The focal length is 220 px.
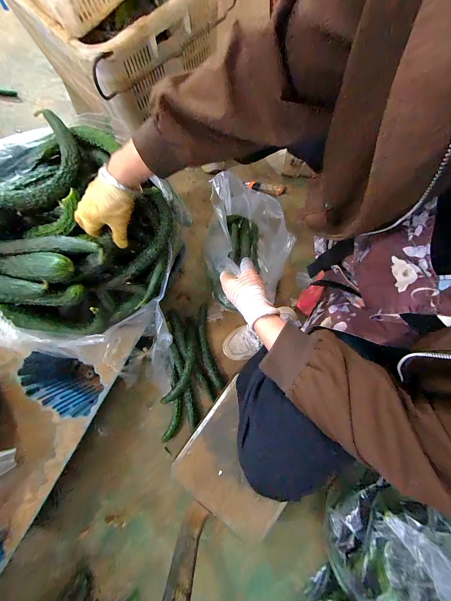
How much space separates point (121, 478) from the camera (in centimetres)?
68.4

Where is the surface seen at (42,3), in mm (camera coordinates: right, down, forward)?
(-412, -668, 496)

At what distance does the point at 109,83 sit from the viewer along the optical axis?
58.5 cm

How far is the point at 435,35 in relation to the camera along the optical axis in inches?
4.60

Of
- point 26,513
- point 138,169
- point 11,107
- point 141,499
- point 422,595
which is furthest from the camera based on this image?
point 11,107

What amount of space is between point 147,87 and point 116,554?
136.1cm

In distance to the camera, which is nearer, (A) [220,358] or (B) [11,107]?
(A) [220,358]

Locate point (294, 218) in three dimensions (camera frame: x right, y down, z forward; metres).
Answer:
(0.261, -0.310, 0.833)

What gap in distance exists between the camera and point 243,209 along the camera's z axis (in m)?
0.550

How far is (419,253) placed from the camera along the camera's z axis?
20.0cm

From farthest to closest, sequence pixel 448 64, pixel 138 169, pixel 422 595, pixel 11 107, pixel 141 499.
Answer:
pixel 11 107
pixel 141 499
pixel 422 595
pixel 138 169
pixel 448 64

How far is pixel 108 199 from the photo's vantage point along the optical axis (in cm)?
34.7

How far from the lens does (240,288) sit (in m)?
0.347

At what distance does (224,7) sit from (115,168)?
2.355 ft

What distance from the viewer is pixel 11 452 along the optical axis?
0.528 meters

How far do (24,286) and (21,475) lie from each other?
505 millimetres

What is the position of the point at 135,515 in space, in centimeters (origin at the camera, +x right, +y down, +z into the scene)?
(-27.1, 64.8, 66.2)

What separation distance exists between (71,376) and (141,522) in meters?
0.483

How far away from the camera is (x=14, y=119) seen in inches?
35.72

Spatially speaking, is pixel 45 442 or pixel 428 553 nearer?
pixel 428 553

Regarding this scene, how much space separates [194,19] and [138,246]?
2.179ft

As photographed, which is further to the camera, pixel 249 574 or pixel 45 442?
pixel 249 574

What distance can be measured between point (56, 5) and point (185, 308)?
2.399 ft
